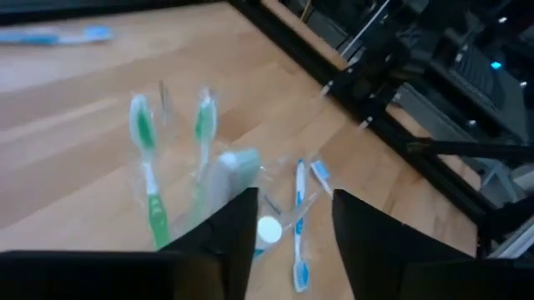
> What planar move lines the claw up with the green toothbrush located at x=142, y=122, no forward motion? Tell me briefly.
Approximately 6.2 cm left and 3.0 cm up.
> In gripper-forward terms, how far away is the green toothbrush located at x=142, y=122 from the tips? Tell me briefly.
About 1.0 cm along the axis.
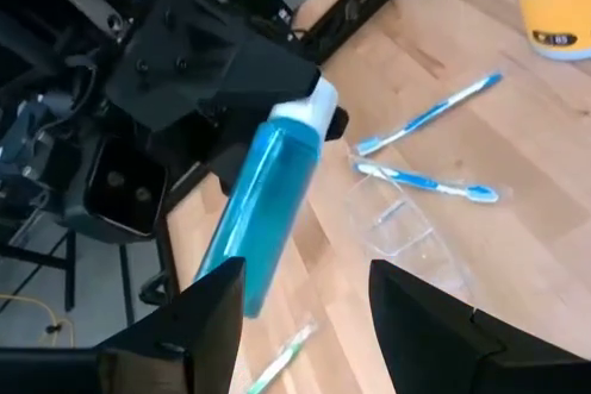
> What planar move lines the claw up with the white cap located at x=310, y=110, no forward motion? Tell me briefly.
Approximately 0.4 cm right and 4.1 cm up.
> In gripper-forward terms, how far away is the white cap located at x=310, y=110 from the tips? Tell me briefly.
About 4.3 cm along the axis.
